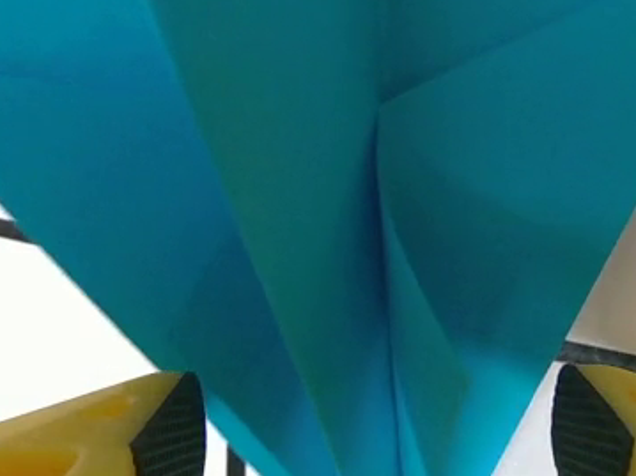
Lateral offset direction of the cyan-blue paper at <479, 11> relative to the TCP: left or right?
Right.
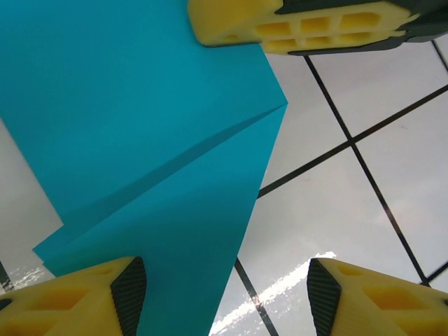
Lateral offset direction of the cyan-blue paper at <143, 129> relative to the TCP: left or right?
Left.
